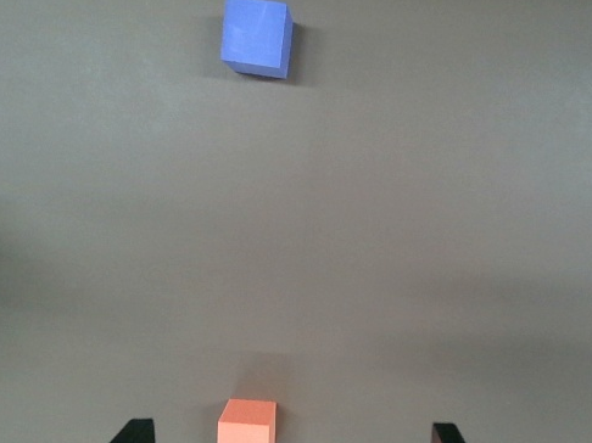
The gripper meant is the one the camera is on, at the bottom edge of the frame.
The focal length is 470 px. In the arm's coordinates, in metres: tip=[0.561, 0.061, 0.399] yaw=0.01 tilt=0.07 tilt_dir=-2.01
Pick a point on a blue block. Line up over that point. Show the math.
Blue block: pixel (256, 26)
Where the gripper would land: (325, 251)
Gap right in the picture ≈ -0.064 m
Gap up in the picture ≈ 0.231 m
Picture right, in the arm's axes = (cos(yaw), sin(yaw)) = (cos(0.01), sin(0.01)) = (1.000, 0.010)
Picture up, in the arm's axes = (-sin(yaw), cos(yaw)) = (-0.010, 1.000)
Move = gap right × picture right + gap up × picture up = -0.064 × (1.000, 0.010) + 0.231 × (-0.010, 1.000) = (-0.066, 0.230) m
Target = tip + move = (0.561, 0.061) + (-0.066, 0.230) = (0.495, 0.291) m
Distance to move = √((-0.066)² + 0.230²) = 0.239 m
Lined up already (within 0.02 m)? 0.239 ≥ 0.02, so no
